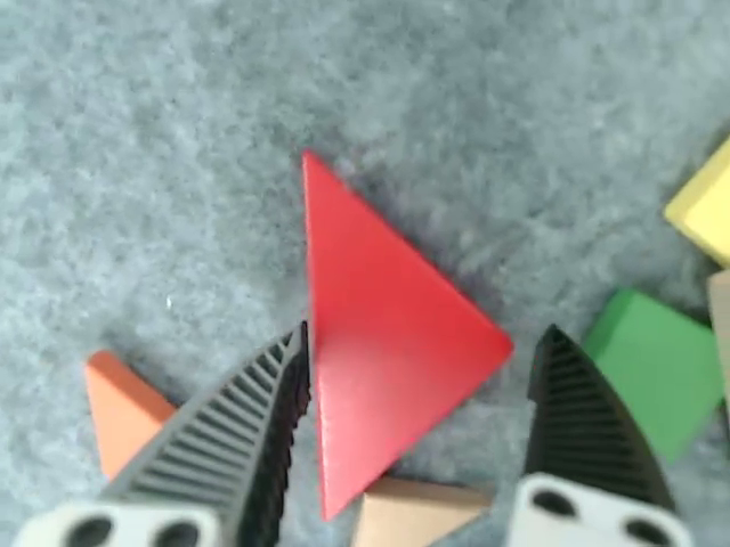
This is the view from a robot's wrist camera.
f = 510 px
Query: Where along the depth axis is the red triangle at (381,332), counting from the camera in millimetres? Return JSON.
Result: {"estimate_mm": 116}
Query: What's the depth of the point at (140,298) in this frame in millimetres? Return JSON.
Result: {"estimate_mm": 131}
Query: Relative to the camera, is the point at (674,95) nearer than the point at (67,474)? Return JSON.
Result: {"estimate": true}
Query: What's the depth to the point at (666,305) in millimetres? Return JSON.
Result: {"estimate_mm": 122}
